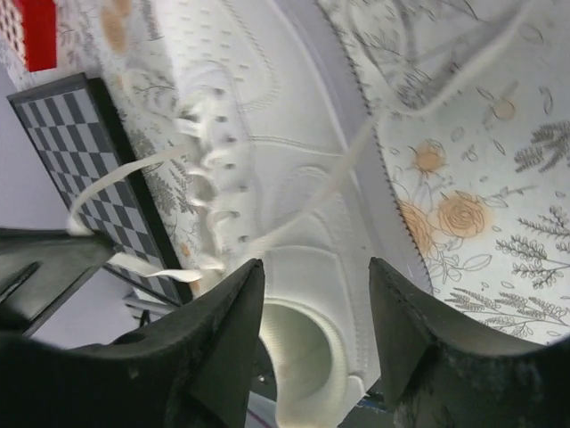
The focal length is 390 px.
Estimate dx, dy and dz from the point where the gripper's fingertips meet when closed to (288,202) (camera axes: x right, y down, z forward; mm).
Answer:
(-10, -26, 54)

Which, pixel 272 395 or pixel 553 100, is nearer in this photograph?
pixel 553 100

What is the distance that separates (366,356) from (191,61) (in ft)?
0.612

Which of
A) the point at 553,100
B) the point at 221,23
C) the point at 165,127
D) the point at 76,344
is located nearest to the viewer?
the point at 553,100

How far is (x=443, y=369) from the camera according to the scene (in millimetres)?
59

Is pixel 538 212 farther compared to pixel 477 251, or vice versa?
pixel 477 251

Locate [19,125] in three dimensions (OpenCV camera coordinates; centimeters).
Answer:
(-47.4, -15.8, 72.8)

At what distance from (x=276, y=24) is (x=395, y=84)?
7.1 centimetres

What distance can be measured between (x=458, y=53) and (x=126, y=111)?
361mm

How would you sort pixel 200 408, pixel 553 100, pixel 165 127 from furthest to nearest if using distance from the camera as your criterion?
pixel 165 127 → pixel 553 100 → pixel 200 408

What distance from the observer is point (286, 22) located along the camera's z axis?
0.670 ft

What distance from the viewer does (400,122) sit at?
8.46 inches

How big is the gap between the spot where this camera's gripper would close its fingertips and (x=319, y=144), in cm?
8.6

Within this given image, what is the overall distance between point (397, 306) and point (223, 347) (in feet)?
0.143

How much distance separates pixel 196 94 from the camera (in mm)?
215

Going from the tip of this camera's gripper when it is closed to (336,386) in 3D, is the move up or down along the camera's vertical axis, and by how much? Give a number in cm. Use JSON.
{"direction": "down", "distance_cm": 7.3}

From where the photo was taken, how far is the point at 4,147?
714 mm

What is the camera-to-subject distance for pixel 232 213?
20.1cm

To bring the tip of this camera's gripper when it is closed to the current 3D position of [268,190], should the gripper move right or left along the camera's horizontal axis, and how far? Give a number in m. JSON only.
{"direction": "left", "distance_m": 0.020}

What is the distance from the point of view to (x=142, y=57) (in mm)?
365

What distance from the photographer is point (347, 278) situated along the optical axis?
206 mm

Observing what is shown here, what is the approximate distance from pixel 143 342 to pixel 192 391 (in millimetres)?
13

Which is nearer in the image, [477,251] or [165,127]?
[477,251]

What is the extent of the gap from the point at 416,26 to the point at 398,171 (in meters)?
0.081

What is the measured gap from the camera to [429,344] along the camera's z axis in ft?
0.223

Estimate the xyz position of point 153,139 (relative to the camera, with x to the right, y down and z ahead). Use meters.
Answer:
(-0.138, -0.079, 0.420)

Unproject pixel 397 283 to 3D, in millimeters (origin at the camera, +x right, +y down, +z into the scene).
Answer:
(33, 20, 110)
